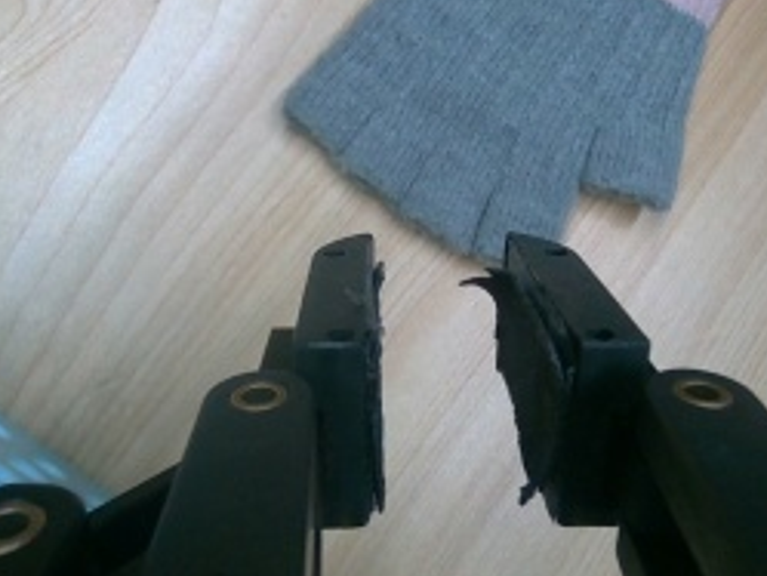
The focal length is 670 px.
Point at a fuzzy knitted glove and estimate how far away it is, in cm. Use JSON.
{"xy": [497, 93], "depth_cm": 20.1}
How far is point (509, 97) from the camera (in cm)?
20.1
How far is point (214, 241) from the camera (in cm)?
18.7
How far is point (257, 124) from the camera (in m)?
0.194
